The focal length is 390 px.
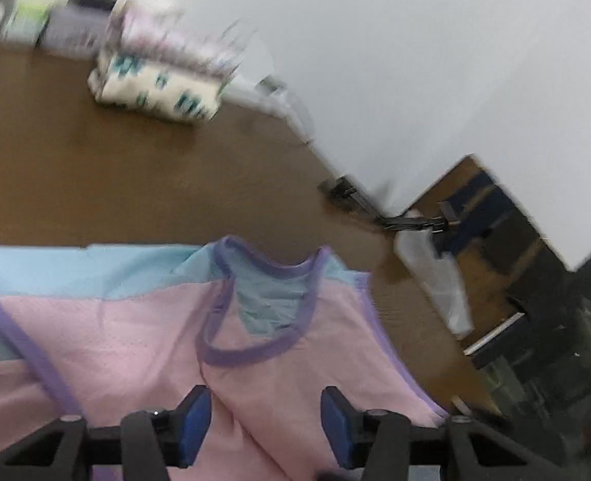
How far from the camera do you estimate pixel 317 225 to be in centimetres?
44.4

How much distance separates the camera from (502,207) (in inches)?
33.29

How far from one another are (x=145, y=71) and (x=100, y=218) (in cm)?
20.2

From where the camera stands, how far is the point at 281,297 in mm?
298

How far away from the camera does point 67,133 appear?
30.0 centimetres

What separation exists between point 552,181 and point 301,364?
3.699 ft

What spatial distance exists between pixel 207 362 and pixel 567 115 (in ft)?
4.188

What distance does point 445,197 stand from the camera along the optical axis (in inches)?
36.01

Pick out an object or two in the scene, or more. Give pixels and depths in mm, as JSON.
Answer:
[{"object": "plain white wall", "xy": [397, 34], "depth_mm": 766}]

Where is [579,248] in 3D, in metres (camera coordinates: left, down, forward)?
(-0.873, -0.020, 0.951)

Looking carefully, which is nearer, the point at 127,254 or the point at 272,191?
the point at 127,254

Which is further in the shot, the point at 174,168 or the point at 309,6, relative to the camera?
the point at 309,6

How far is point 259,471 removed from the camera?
17.8 centimetres

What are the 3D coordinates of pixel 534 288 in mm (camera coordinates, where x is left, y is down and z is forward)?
(-550, 86, 757)

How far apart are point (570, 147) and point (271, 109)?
36.98 inches

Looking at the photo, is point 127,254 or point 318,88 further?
point 318,88

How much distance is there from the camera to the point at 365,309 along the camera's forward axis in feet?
1.185

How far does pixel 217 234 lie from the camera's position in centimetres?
31.9
